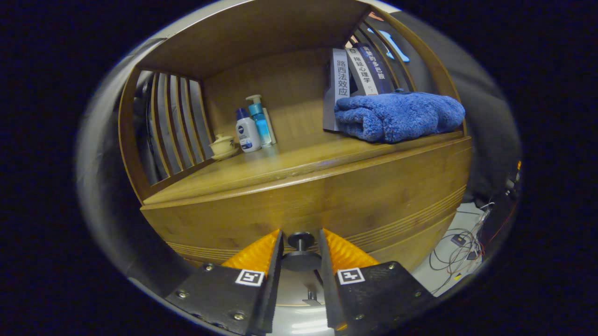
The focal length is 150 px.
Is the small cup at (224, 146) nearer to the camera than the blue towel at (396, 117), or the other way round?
The blue towel
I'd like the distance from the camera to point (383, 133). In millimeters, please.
130mm
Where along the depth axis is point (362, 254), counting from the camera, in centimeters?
9cm
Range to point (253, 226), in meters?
0.14m
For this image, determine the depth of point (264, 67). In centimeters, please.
38cm
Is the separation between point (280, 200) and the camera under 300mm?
Yes
